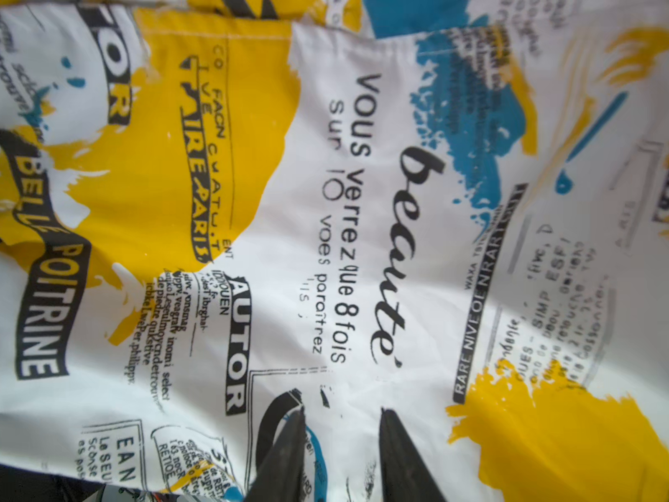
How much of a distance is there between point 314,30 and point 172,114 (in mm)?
70

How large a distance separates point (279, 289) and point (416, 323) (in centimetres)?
7.5

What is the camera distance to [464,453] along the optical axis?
130 mm

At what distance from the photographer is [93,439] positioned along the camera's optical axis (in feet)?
0.468

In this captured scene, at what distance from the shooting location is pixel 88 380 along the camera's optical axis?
143 mm

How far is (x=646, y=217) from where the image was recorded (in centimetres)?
9.6

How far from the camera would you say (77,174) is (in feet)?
0.447

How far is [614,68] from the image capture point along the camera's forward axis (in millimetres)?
98

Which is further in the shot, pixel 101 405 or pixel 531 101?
pixel 101 405

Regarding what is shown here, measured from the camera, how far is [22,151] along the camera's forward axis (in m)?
0.133

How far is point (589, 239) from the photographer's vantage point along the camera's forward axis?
0.105m

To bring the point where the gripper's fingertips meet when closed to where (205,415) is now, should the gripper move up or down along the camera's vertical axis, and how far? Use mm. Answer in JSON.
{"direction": "down", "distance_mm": 27}

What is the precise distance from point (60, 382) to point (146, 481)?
0.213 feet

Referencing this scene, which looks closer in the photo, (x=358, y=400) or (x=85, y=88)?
(x=85, y=88)

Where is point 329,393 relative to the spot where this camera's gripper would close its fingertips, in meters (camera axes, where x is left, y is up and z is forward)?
(0.004, -0.022, 0.068)

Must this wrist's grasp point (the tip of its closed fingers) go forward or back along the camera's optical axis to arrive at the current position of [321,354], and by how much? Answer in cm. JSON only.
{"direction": "forward", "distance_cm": 6.7}

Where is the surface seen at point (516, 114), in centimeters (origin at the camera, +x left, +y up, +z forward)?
(-7.2, 5.0, 11.1)

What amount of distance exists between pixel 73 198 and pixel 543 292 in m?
0.218

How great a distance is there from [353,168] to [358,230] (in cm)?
2.7

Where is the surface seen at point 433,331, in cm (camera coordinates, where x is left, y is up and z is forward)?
(-5.1, -3.9, 14.2)

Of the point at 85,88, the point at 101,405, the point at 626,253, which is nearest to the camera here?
the point at 626,253

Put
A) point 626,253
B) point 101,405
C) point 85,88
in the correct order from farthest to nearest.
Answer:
point 101,405, point 85,88, point 626,253

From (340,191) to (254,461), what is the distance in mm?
142

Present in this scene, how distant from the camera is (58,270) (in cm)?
14.5

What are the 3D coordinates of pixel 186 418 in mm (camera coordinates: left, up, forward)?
(78, -83, 147)

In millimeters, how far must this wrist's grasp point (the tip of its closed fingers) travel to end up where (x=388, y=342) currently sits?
66

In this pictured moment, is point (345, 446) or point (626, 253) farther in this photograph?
point (345, 446)
